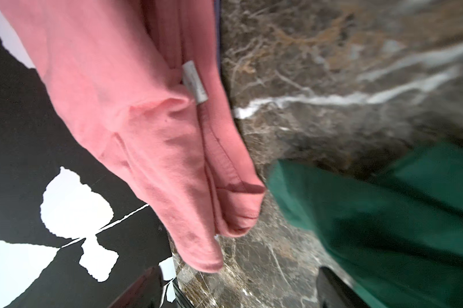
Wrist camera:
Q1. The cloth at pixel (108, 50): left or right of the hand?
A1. left

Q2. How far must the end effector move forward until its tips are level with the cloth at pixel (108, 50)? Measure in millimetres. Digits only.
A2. 53

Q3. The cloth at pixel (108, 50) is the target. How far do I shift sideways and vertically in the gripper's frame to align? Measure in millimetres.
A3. left: 65; up: 93

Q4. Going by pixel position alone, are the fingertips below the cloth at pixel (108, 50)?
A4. yes

